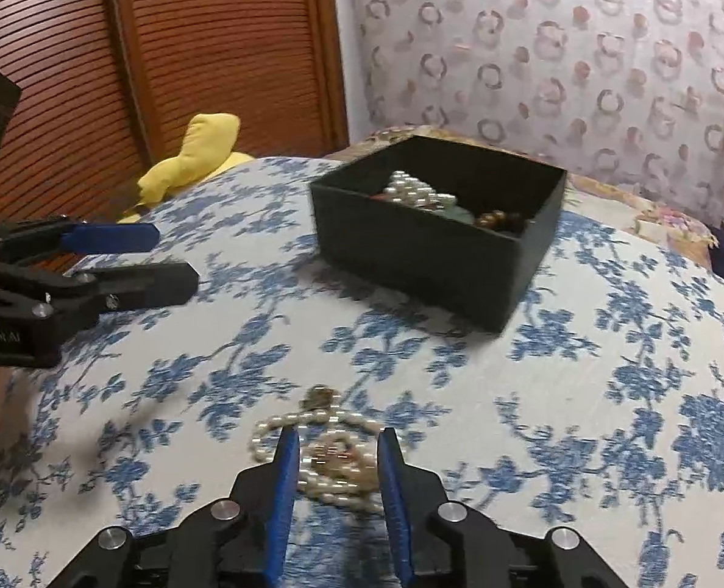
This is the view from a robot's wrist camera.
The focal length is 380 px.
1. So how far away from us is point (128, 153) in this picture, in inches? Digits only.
29.5
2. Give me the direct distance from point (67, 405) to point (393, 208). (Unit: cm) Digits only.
21.9
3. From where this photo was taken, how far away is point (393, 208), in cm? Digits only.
18.6
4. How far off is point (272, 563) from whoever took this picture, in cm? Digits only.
5.8
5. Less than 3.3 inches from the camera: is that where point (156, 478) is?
Nope.
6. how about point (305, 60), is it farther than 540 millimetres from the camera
Yep.
